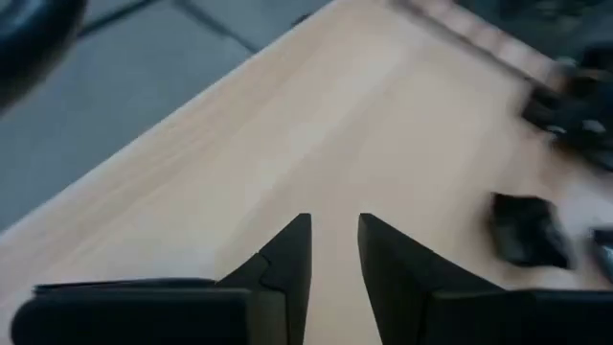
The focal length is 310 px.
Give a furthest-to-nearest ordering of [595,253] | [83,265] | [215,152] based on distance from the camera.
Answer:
1. [595,253]
2. [215,152]
3. [83,265]

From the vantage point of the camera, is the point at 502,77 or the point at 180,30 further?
the point at 180,30

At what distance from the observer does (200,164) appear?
19.5 centimetres

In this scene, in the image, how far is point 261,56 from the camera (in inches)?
9.82

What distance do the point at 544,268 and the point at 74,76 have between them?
1.652 metres

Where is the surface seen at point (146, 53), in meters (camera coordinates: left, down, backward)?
(0.748, -0.563, -1.414)

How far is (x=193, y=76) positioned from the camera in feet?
4.631

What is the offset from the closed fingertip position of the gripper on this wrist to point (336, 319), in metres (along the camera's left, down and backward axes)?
(-0.005, 0.059, -0.057)

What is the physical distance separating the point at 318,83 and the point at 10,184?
128.0 centimetres

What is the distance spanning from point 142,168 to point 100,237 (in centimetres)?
4.5

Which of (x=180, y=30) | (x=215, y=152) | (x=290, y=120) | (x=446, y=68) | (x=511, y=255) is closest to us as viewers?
(x=215, y=152)

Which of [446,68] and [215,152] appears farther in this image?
[446,68]

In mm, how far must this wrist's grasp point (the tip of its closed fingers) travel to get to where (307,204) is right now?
87

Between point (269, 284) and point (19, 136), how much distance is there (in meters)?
1.502

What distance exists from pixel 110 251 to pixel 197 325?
157 millimetres

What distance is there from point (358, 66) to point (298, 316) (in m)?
0.236

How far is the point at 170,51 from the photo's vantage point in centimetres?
144.8

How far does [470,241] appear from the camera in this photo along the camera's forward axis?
36.2 centimetres

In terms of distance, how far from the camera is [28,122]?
1157mm

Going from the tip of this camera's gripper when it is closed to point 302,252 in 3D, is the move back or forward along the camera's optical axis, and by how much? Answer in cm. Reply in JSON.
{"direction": "back", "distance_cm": 3.3}

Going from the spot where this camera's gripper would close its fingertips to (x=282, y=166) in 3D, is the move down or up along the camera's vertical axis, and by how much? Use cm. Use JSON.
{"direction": "up", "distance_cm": 2.5}

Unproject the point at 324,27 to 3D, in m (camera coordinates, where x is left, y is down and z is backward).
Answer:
(-0.014, -0.135, -0.282)

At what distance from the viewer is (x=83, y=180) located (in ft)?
0.578

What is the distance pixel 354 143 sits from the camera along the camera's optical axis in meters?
0.226

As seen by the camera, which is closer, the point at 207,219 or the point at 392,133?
the point at 207,219

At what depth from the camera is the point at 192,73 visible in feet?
4.650

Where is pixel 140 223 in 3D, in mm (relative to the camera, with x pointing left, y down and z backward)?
(94, 27, -171)
